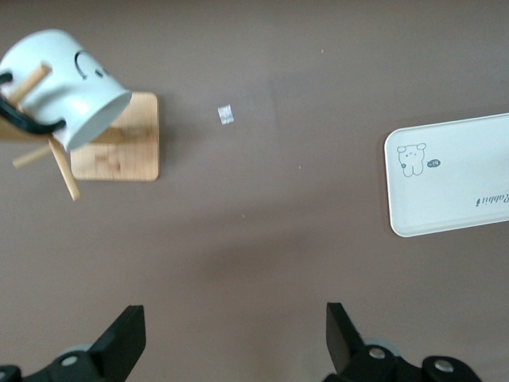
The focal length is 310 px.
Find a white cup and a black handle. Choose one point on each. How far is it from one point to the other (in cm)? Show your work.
White cup: pixel (80, 93), depth ≈ 30.1 cm
Black handle: pixel (17, 118), depth ≈ 27.5 cm
Gap in the image plane ≈ 5.2 cm
Depth gap = 30.1 - 27.5 = 2.6 cm
Distance = sqrt(gap in the image plane^2 + depth gap^2) = sqrt(5.2^2 + 2.6^2) = 5.8 cm
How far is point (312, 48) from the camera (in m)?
0.574
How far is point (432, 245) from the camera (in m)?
0.643
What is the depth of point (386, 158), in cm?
60.8
